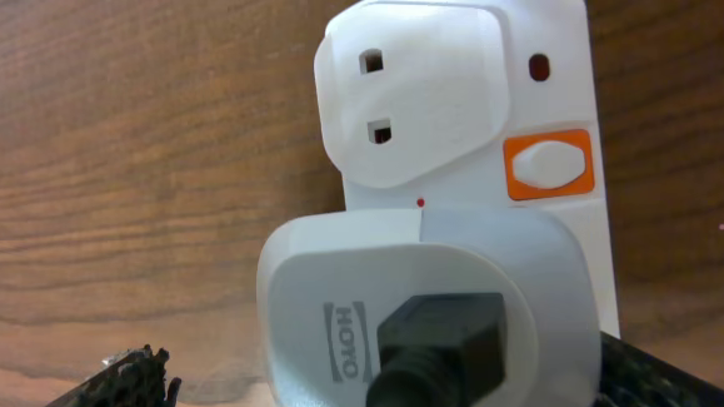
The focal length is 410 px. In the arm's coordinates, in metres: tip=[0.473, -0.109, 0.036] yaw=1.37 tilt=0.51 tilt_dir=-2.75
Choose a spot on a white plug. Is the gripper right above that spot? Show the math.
White plug: at (323, 289)
Spot straight below the gripper: (342, 372)
Offset right in the image ≈ 0.001 m
Offset up in the image ≈ 0.023 m
Image right, in the arm's axes = (cos(yaw), sin(yaw)) = (cos(1.37), sin(1.37)) = (0.199, 0.980)
Image up, in the arm's axes = (-sin(yaw), cos(yaw)) = (-0.980, 0.199)
Move = offset right × image right + offset up × image up = 0.001 × (0.199, 0.980) + 0.023 × (-0.980, 0.199) = (-0.022, 0.006) m
Target = tip + move = (0.473, -0.109) + (-0.022, 0.006) = (0.451, -0.103) m
Distance to move = √((-0.022)² + 0.006²) = 0.023 m
Lined up (within 0.02 m)? 0.023 ≥ 0.02, so no
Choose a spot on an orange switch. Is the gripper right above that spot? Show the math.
Orange switch: at (548, 165)
Spot straight below the gripper: (342, 372)
Offset right in the image ≈ 0.046 m
Offset up in the image ≈ 0.049 m
Image right, in the arm's axes = (cos(yaw), sin(yaw)) = (cos(1.37), sin(1.37)) = (0.199, 0.980)
Image up, in the arm's axes = (-sin(yaw), cos(yaw)) = (-0.980, 0.199)
Move = offset right × image right + offset up × image up = 0.046 × (0.199, 0.980) + 0.049 × (-0.980, 0.199) = (-0.039, 0.055) m
Target = tip + move = (0.473, -0.109) + (-0.039, 0.055) = (0.434, -0.054) m
Distance to move = √((-0.039)² + 0.055²) = 0.067 m
Lined up (within 0.02 m)? 0.067 ≥ 0.02, so no
